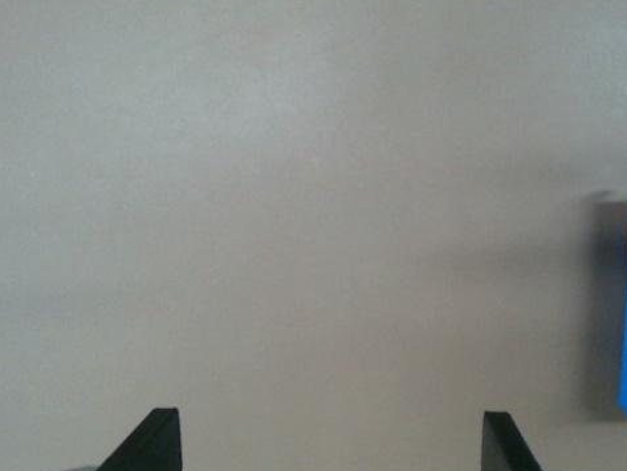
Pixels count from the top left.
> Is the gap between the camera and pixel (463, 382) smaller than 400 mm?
no
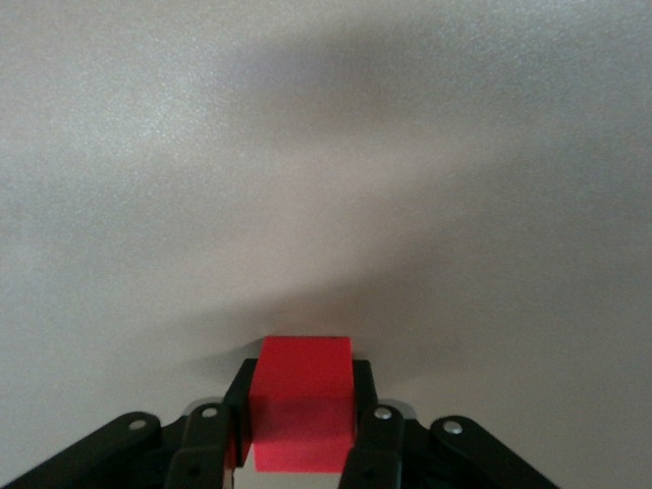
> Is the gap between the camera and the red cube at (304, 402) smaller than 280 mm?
yes
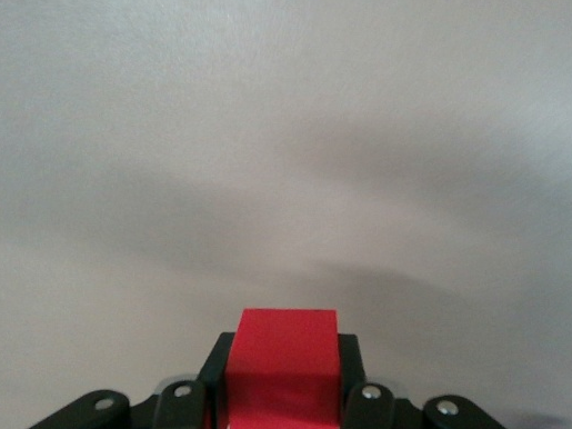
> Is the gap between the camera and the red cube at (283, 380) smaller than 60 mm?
no
